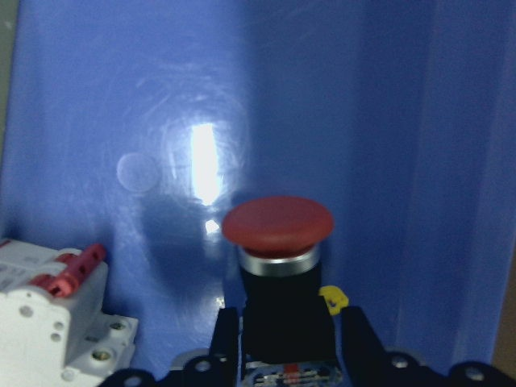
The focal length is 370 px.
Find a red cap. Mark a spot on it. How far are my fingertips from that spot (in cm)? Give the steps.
Where the fingertips would meet: at (289, 329), depth: about 16.0 cm
Red cap: at (272, 226), depth: about 13.1 cm
Ahead = object depth - fingertip depth = 13.1 - 16.0 = -2.9 cm
Right of the fingertips: about -0.8 cm
Down from the fingertips: about -4.6 cm
Distance = sqrt(ahead^2 + right^2 + down^2) = sqrt((-2.9)^2 + (-0.8)^2 + (-4.6)^2) = 5.5 cm
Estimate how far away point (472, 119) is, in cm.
12.3
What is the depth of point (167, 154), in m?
0.143
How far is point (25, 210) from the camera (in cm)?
14.6
